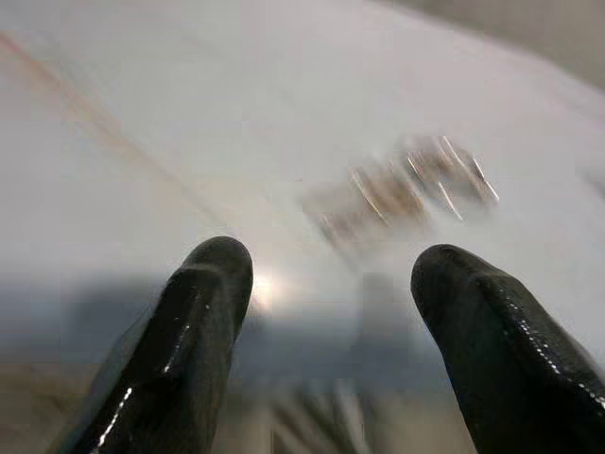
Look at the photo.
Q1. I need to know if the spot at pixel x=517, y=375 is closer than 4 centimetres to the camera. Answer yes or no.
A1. No

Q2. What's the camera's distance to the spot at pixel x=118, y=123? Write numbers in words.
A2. Sixteen centimetres

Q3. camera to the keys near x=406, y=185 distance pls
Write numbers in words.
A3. Eighteen centimetres

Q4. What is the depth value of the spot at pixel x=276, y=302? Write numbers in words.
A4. Eleven centimetres

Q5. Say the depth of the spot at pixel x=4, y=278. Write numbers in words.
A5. Nine centimetres

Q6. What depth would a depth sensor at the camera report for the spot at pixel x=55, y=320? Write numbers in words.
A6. Ten centimetres

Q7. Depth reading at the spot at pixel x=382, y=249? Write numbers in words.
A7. Fourteen centimetres

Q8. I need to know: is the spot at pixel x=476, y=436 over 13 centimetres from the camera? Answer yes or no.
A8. No

